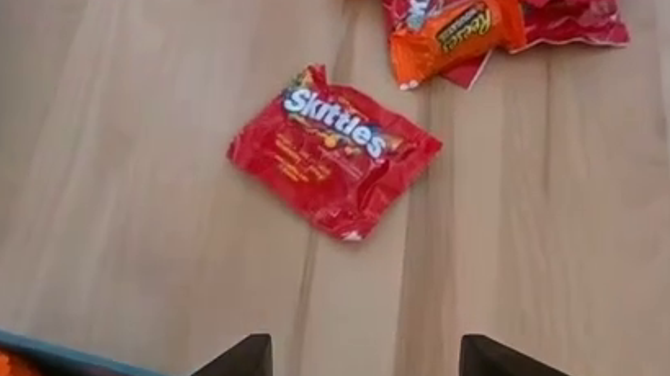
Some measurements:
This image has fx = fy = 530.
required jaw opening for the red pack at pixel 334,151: 8.2 cm.
